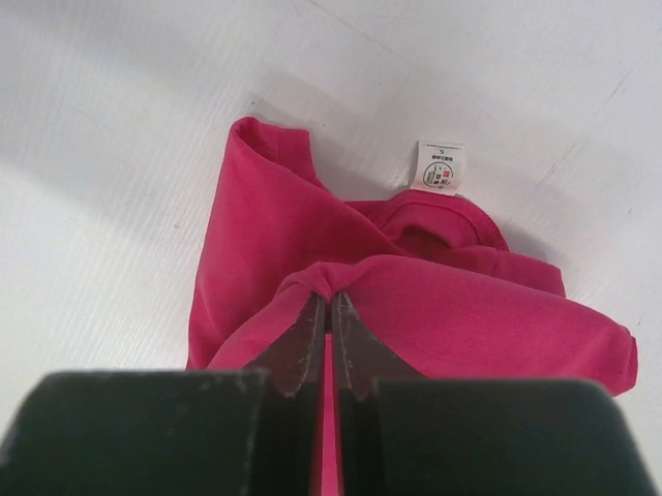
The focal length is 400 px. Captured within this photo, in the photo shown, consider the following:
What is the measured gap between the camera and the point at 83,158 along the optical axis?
8.83 inches

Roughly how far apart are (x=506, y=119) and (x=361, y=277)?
124 mm

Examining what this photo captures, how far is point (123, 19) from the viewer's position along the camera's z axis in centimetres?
20.1

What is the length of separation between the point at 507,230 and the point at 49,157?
261mm

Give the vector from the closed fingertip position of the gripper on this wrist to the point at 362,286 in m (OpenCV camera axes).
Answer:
(0.013, -0.005, 0.000)

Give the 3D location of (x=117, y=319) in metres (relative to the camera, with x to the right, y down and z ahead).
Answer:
(-0.137, 0.042, 0.255)

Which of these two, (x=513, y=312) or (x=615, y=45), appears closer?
(x=513, y=312)

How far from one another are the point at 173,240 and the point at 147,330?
0.065 m

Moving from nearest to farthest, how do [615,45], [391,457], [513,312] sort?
[391,457]
[513,312]
[615,45]

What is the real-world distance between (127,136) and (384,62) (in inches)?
5.62

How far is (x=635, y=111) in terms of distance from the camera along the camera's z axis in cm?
20.2

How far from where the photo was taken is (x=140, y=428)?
3.1cm

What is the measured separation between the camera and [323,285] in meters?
0.142

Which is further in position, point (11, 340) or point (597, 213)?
point (11, 340)

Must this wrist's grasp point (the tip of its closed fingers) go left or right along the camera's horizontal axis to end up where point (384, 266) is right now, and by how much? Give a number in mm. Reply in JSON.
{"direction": "right", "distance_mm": 21}

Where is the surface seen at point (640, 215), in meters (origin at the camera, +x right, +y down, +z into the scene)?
(0.168, -0.021, 0.218)

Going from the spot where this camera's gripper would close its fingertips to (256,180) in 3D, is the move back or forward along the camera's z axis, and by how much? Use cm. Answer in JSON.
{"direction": "forward", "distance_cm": 4.0}

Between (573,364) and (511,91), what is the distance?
0.133 m

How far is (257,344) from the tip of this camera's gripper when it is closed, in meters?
0.040

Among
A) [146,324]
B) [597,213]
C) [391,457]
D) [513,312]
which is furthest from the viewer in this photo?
[146,324]

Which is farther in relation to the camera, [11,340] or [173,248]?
[11,340]

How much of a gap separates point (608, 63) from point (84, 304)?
12.72 inches

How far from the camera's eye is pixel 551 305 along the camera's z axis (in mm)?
161

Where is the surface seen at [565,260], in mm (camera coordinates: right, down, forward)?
(132, 4, 228)

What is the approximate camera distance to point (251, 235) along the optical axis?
200 mm

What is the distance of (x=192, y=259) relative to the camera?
0.786 ft

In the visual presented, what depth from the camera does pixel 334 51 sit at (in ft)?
0.658
